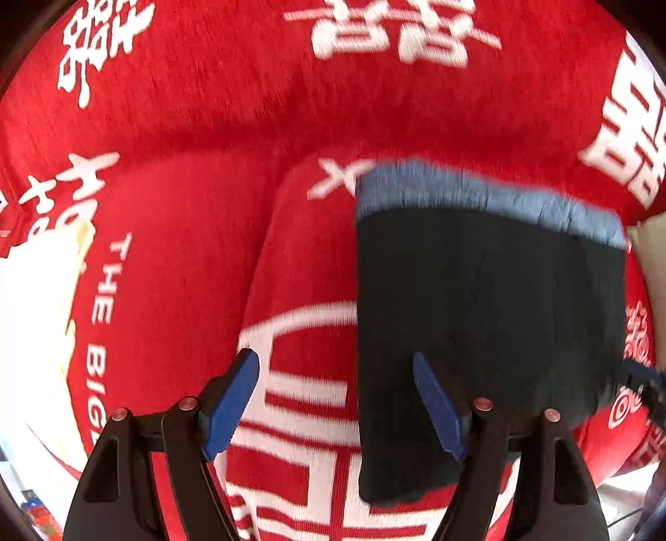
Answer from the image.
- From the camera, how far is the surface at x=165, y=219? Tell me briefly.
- Roughly 8.7 inches.
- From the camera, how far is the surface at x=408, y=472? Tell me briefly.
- Roughly 3.9 inches.
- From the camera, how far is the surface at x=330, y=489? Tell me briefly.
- Roughly 5.5 inches.
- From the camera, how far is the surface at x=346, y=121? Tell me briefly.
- Roughly 9.1 inches.
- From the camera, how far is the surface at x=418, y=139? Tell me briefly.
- Roughly 9.5 inches.
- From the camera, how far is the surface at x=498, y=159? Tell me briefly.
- Roughly 9.5 inches.
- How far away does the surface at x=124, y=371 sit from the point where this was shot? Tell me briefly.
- That's 6.3 inches.
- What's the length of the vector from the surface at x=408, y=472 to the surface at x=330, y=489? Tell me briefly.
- ~3.1 inches
